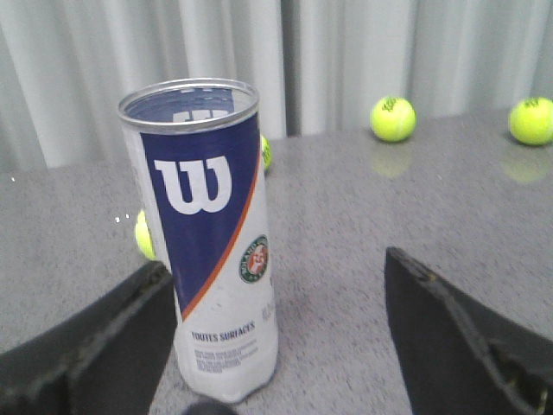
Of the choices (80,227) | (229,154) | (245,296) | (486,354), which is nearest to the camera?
(486,354)

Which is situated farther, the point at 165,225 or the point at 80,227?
the point at 80,227

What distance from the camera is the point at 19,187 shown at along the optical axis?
23.29 inches

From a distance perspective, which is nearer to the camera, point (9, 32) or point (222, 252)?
point (222, 252)

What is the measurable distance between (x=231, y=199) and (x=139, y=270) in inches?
4.59

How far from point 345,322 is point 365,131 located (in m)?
0.414

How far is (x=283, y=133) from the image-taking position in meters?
0.702

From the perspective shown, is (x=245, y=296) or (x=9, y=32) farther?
(x=9, y=32)

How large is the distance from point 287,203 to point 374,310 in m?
0.193

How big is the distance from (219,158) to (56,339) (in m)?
0.137

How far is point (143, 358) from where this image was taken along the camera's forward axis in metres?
0.091

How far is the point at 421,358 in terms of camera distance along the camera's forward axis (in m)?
0.093

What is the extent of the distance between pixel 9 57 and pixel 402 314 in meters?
0.636

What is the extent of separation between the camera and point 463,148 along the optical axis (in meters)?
0.627

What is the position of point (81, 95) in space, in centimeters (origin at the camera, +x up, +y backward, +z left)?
(13.6, -62.6, 28.7)

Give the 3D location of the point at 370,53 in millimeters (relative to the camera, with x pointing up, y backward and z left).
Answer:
(220, -694, -152)

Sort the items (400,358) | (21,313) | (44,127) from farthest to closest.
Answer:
1. (44,127)
2. (21,313)
3. (400,358)

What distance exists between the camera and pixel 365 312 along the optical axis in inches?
14.19

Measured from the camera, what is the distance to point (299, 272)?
40.8 cm

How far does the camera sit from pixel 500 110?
751 mm

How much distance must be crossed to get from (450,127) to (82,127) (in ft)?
1.900

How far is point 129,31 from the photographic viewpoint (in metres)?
0.578

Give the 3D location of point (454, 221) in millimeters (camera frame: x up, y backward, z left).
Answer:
(-37, -468, -195)
